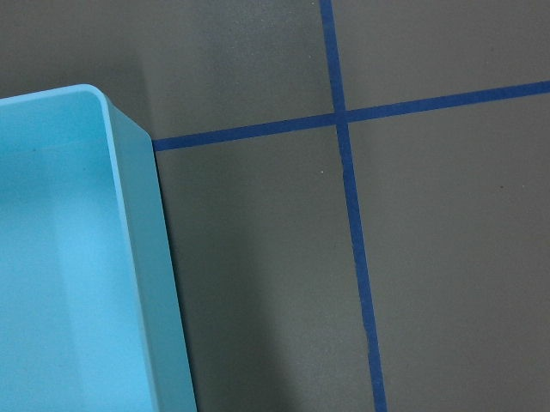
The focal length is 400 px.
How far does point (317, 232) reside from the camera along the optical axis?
34.6 cm

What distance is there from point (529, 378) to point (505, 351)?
0.105 ft

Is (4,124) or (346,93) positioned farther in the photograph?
(346,93)

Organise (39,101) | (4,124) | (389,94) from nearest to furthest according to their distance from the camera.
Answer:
(39,101) → (4,124) → (389,94)

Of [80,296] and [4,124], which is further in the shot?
[80,296]

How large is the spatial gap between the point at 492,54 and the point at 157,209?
31.2cm

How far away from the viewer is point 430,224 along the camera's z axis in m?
0.343

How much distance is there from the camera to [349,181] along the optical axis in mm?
344

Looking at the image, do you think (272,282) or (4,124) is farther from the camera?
(272,282)

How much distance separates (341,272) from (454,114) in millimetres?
167

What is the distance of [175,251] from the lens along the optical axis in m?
0.350

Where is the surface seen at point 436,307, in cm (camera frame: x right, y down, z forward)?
(14.0, 9.0, 34.5)

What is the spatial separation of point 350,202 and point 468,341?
0.160m

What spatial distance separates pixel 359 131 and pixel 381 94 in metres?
0.036

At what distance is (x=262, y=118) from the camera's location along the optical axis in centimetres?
34.5

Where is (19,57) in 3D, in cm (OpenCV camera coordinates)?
(-22.7, -13.0, 35.0)

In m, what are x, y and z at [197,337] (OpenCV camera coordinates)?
(-0.069, 0.118, 0.352)

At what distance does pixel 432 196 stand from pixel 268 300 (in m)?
0.169

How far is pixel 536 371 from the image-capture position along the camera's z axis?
344 mm

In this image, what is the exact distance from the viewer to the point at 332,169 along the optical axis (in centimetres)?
34.4

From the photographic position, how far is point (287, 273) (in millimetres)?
348

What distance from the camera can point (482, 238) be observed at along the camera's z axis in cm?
34.2

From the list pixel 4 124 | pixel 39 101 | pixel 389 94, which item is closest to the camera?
pixel 39 101
